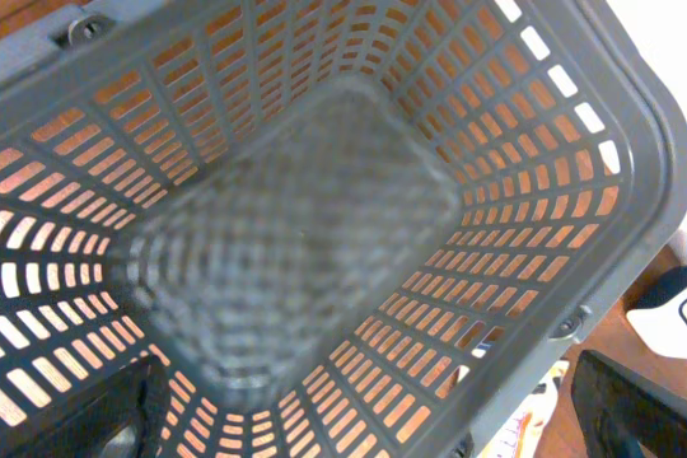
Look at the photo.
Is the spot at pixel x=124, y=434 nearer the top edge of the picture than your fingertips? No.
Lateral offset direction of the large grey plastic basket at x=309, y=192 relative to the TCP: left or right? Left.
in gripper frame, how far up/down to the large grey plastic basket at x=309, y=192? 9.3 cm down.
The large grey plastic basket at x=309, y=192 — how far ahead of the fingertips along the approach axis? 36.0 cm.
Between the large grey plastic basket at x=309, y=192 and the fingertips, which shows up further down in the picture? The fingertips.
